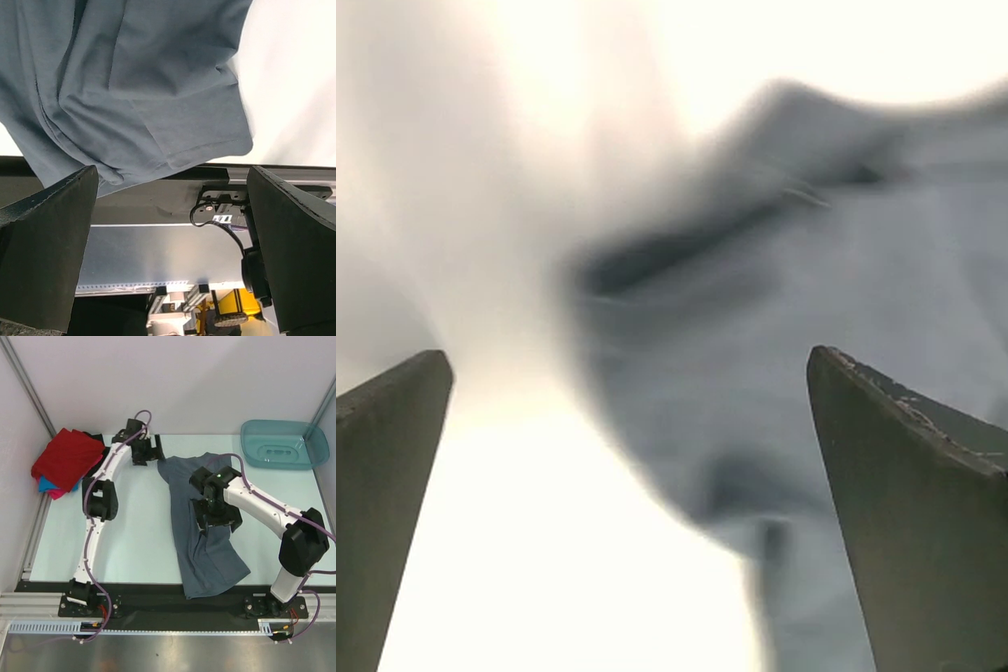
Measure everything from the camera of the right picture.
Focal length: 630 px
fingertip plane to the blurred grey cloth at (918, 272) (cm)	5
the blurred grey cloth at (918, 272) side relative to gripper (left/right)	right
